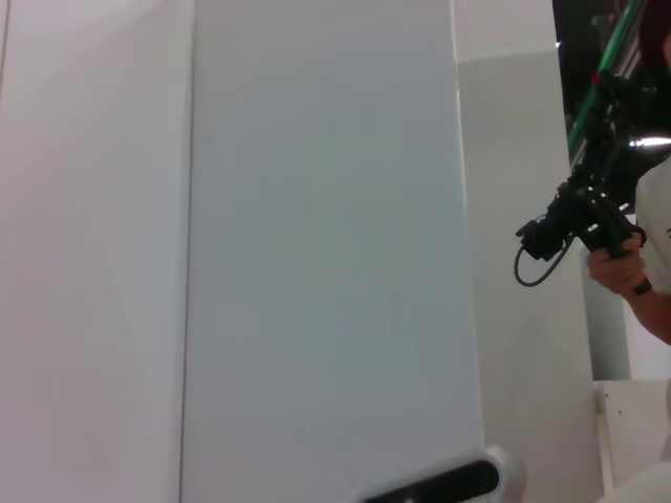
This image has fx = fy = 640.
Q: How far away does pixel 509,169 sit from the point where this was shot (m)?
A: 1.942 m
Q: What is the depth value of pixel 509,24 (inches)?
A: 80.9 in
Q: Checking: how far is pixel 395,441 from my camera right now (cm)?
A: 81.0 cm
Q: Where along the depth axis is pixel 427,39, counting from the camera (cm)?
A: 91.1 cm
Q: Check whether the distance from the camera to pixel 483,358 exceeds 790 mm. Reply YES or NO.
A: YES
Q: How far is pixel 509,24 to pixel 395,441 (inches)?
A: 65.1 in
